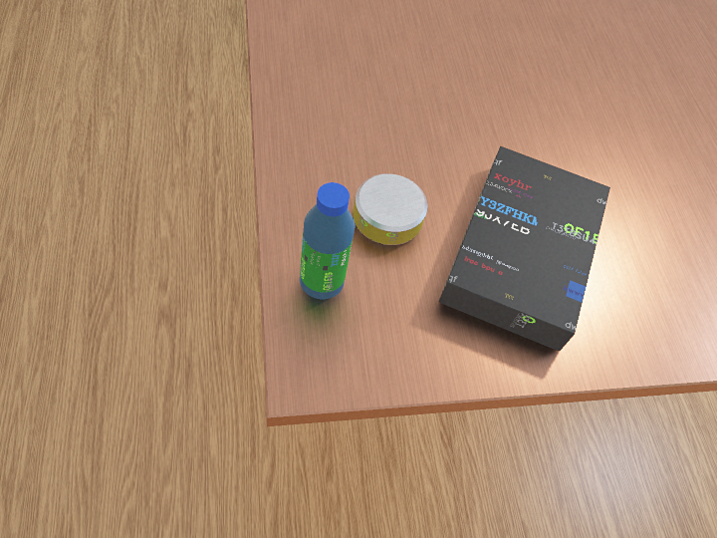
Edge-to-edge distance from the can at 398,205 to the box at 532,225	2.0 in
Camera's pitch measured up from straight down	33 degrees
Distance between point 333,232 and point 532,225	10.2 in
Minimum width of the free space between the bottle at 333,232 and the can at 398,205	2.1 in
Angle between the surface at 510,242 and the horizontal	0 degrees
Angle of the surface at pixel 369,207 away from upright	90 degrees
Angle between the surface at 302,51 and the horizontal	0 degrees
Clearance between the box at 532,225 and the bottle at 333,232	4.2 in
